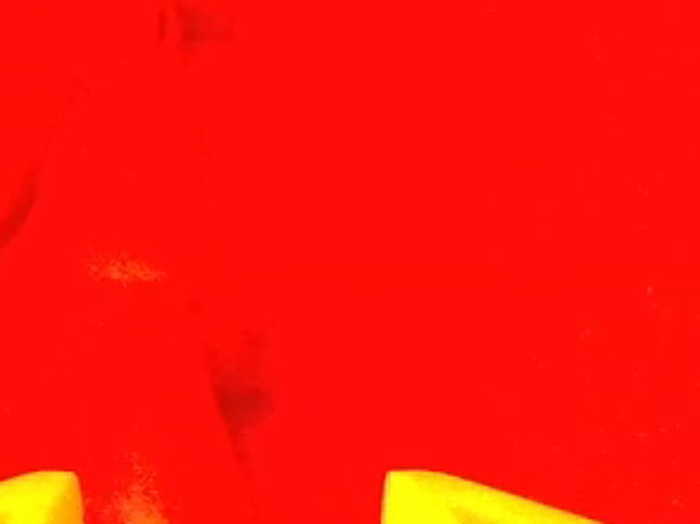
> Checking: how far is point (x=246, y=77) from my camera right now?
approx. 16.6 centimetres
> Quick one: depth of point (x=29, y=10)?
approx. 15.5 centimetres
> Given point (x=501, y=496) and point (x=553, y=158), return the one farther from the camera.
point (x=553, y=158)
> How far off is point (x=251, y=441) from whoever took this picture?
approx. 17.1 centimetres
